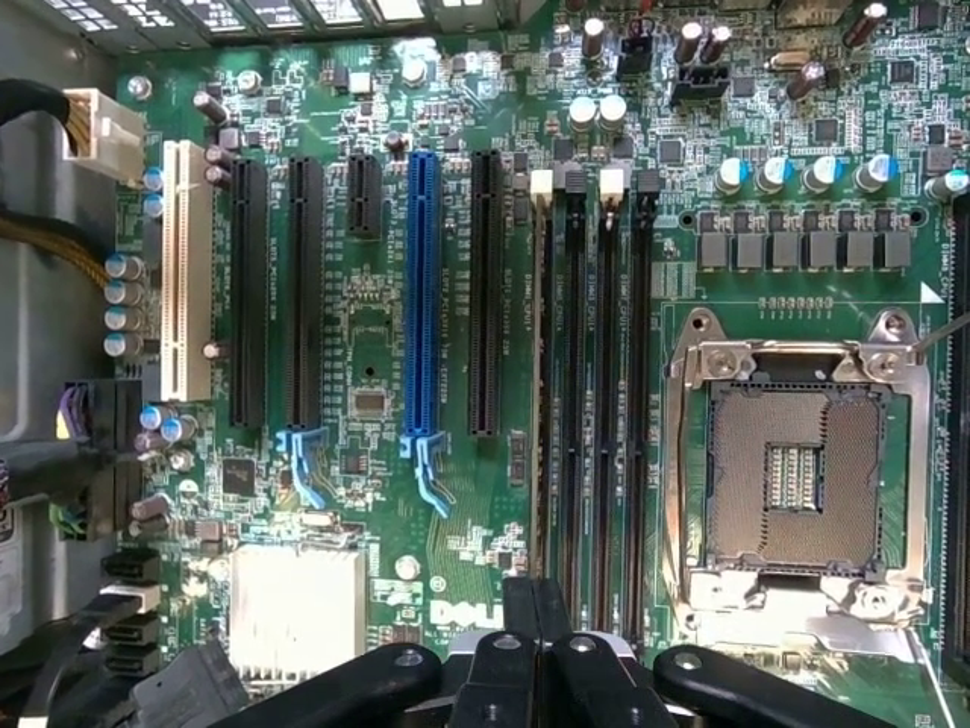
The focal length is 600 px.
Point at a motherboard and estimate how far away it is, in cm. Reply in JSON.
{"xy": [567, 296], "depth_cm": 19.0}
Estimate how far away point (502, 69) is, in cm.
19.5
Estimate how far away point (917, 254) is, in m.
0.178
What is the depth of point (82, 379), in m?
0.189
